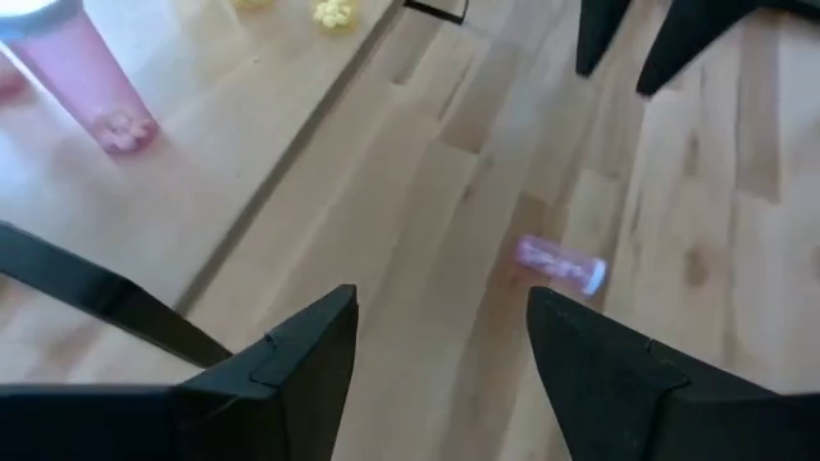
- How far apart are the fingertips and the pink bottle at [49, 33] in cm? A rough figure will do.
- Looks like 14 centimeters.
